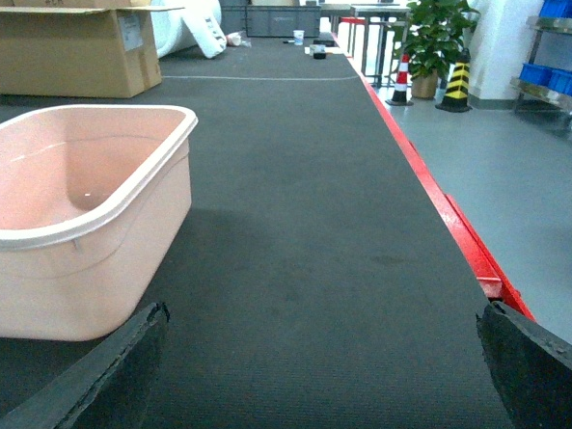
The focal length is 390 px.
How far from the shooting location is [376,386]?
327mm

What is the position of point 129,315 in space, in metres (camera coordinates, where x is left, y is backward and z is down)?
(0.152, -0.372, 0.099)

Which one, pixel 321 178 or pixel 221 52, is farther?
pixel 221 52

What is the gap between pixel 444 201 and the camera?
0.620 m

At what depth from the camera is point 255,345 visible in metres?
0.363

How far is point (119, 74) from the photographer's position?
1.171m

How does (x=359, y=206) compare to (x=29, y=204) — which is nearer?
(x=29, y=204)

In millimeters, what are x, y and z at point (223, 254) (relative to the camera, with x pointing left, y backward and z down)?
(79, -486, 51)

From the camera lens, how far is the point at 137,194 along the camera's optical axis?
326mm

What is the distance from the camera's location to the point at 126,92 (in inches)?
47.23

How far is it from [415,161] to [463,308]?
430 mm

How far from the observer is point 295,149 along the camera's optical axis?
82.6 centimetres

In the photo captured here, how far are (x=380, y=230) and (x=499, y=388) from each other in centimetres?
45.9

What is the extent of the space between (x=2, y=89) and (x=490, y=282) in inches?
57.79

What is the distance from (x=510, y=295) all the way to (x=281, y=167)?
1.472ft

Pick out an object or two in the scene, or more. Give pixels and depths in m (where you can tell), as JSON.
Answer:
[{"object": "potted plant", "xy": [438, 29]}, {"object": "box", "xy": [77, 227], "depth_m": 0.267}, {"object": "brown cardboard carton", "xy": [67, 49]}]

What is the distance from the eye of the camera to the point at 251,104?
115.9cm

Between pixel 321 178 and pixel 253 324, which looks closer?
pixel 253 324
